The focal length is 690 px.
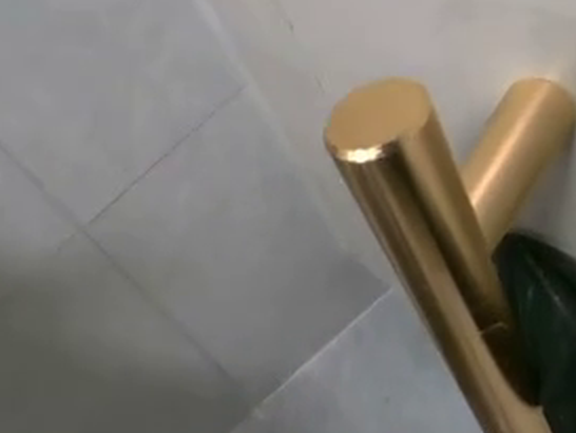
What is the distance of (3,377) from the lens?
656 millimetres

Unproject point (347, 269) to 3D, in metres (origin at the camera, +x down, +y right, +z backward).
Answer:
(0.062, 0.065, -0.809)

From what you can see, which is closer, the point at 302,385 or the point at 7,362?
the point at 7,362

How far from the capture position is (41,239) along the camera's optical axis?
0.603m

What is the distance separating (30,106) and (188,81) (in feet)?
0.456

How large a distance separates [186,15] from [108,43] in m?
0.070

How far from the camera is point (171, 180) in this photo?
642 millimetres

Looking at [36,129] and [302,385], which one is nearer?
[36,129]

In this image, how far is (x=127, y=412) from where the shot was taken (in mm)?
757

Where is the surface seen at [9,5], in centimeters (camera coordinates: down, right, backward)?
(-15.9, -20.9, -50.4)

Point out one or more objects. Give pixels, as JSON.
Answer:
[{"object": "handle", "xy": [456, 292]}]

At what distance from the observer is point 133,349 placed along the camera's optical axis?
2.347 ft

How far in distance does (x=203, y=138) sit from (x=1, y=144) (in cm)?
18.3

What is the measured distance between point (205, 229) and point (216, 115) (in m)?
0.119

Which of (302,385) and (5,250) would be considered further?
(302,385)

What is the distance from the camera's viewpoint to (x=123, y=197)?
62.5 centimetres

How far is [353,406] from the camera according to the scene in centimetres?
86.0

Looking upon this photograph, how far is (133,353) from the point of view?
719 mm
